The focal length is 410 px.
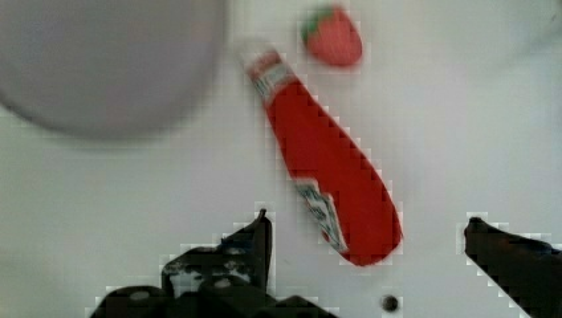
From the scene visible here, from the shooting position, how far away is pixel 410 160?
1.158ft

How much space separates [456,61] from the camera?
0.352 metres

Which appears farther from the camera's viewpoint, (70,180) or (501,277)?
(70,180)

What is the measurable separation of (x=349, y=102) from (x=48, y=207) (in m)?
0.269

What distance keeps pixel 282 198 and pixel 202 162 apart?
0.243ft

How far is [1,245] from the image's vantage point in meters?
0.345

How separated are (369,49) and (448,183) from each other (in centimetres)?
13.4

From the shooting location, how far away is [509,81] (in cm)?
35.5

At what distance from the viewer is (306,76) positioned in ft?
1.152

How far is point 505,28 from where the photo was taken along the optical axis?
1.160 ft

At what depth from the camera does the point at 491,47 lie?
0.353m

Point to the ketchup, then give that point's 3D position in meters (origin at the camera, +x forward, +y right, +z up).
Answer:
[326, 159], at (0.314, 0.030, -0.004)

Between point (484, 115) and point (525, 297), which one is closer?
point (525, 297)

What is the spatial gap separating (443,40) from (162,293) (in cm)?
32.8

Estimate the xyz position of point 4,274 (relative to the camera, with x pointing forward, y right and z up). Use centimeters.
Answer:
(34.5, -23.9, -10.2)

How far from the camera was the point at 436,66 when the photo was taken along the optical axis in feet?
1.154

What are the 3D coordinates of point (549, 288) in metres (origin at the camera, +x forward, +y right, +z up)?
(0.118, 0.076, -0.039)

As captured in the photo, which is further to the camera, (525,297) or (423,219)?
(423,219)
